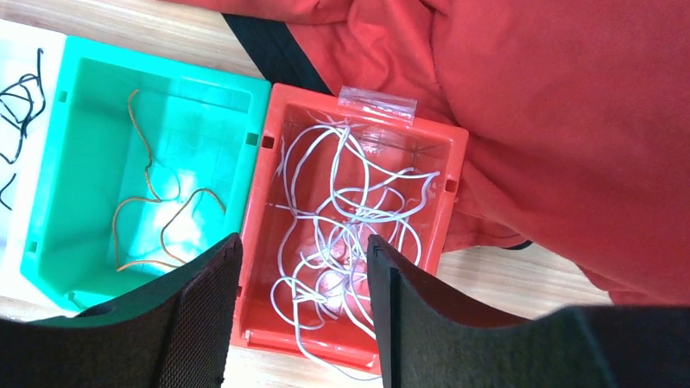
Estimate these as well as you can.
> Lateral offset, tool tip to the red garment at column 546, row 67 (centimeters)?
11.2cm to the right
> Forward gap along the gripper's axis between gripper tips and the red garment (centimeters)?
about 7.7cm
